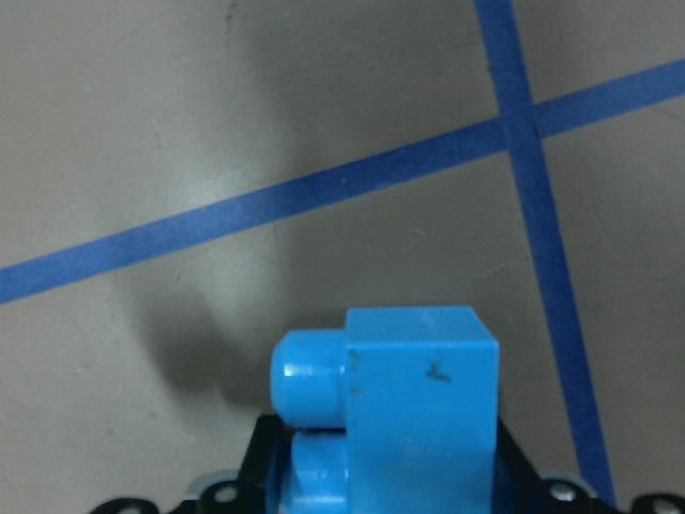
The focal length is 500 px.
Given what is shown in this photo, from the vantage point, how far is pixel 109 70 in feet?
0.452

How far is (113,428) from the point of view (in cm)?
16.0

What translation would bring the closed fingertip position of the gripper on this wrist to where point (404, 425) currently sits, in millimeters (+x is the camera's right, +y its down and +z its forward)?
(2, -16, -37)

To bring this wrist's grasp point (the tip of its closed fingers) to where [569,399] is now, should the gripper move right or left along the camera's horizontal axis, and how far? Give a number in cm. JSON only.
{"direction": "right", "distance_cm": 6.2}

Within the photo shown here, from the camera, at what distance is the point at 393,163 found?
146 millimetres

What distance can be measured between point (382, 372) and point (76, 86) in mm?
115

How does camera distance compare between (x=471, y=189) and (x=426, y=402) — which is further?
(x=471, y=189)

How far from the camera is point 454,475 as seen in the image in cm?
12.6

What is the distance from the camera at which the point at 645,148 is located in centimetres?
14.8

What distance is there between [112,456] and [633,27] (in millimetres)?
206

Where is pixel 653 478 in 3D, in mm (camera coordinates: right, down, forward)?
(107, 76, 171)

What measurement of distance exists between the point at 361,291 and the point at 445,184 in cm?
4.1

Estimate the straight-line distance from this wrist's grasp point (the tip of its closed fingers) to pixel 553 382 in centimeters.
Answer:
5.8

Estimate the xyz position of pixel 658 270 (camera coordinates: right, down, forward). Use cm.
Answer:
(9.9, 0.4, 15.6)

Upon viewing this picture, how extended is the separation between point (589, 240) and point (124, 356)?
148 millimetres

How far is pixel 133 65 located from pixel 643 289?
0.167 metres

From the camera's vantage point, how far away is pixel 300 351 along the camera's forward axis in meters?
0.130

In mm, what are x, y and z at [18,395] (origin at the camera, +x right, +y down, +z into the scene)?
(-103, 43, 156)

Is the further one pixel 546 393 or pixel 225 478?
pixel 546 393

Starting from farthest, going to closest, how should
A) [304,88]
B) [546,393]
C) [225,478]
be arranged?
1. [546,393]
2. [304,88]
3. [225,478]

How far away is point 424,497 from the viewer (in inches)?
5.01

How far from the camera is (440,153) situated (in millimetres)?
146

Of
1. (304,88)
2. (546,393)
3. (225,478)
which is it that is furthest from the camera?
(546,393)

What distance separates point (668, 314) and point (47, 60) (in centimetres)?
20.1

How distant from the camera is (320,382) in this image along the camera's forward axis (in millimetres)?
128
